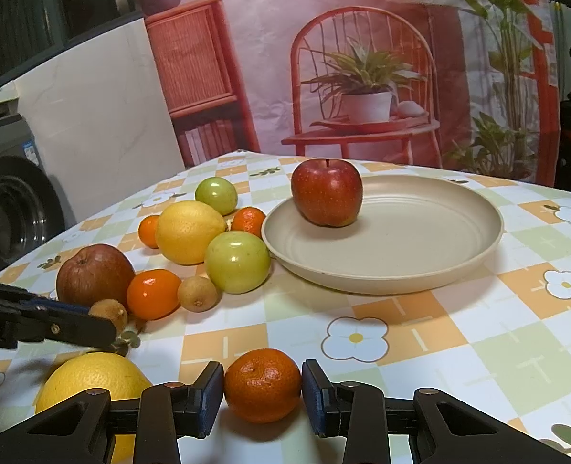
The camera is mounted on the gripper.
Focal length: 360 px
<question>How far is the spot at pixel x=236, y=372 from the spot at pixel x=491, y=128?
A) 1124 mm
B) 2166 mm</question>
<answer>A</answer>
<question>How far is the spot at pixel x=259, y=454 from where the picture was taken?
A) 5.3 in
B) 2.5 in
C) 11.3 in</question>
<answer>A</answer>
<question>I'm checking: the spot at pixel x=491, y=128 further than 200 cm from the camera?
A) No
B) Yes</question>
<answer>A</answer>
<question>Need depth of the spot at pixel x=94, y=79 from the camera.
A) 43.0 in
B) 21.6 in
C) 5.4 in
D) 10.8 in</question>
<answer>A</answer>
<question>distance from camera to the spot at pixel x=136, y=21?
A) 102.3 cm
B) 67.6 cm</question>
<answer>A</answer>
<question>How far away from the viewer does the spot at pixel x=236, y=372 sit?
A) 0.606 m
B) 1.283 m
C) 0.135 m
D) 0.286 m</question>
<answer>C</answer>
